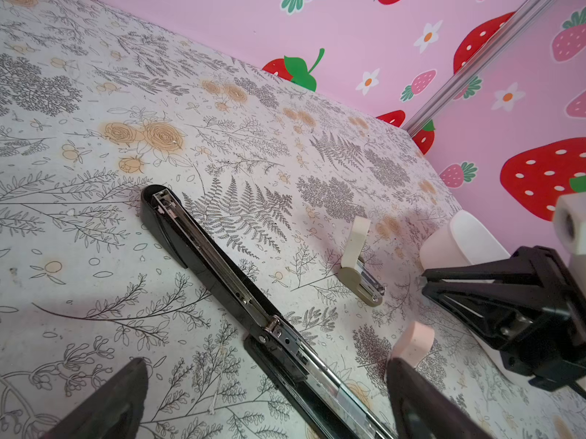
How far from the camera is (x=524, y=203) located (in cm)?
65.7

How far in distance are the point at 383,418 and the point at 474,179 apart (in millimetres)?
711

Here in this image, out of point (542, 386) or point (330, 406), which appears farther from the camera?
point (542, 386)

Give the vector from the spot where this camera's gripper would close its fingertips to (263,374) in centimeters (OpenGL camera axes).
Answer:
(-1.4, -6.1, -9.7)

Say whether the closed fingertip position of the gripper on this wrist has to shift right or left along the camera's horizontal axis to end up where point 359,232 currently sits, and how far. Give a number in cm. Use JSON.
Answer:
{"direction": "right", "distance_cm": 7.5}

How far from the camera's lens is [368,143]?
0.587 m

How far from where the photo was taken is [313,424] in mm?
185

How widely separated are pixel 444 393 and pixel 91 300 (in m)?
0.363

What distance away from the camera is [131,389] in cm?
7.6

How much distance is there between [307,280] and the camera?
0.873 ft

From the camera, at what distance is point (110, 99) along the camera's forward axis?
25.0 centimetres

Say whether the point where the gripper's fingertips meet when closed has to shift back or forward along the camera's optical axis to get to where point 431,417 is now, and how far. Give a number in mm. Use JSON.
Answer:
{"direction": "back", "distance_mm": 22}

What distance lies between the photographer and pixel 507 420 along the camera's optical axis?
0.325m

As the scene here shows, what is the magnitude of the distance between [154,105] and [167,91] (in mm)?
38

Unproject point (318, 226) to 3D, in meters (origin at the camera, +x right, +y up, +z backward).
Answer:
(0.030, -0.010, -0.325)

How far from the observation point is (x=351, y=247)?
0.868 feet

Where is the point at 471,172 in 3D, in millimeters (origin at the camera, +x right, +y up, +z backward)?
(492, 121, -743)

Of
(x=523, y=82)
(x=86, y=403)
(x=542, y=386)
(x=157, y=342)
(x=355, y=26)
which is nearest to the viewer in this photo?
(x=86, y=403)

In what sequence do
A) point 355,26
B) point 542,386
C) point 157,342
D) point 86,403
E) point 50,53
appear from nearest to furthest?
point 86,403 → point 157,342 → point 542,386 → point 50,53 → point 355,26

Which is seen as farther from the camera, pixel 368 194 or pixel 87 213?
pixel 368 194

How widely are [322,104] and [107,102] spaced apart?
429 millimetres

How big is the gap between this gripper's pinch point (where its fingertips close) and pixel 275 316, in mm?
102

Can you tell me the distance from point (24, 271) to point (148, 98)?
21.7cm

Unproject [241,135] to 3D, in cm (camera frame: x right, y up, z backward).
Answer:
(-7.3, 10.8, -34.0)

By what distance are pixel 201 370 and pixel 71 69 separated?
0.308m

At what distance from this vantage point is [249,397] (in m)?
0.175

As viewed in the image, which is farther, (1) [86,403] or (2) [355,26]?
(2) [355,26]
